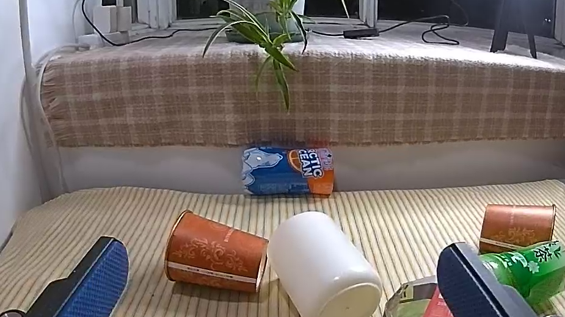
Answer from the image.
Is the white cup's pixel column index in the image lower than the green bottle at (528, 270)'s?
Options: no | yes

yes

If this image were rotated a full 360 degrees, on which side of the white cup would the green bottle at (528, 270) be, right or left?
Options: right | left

right

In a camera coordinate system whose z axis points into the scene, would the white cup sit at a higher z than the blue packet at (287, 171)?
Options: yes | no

no

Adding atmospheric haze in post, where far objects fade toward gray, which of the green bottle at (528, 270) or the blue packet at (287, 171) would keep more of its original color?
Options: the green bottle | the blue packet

the green bottle

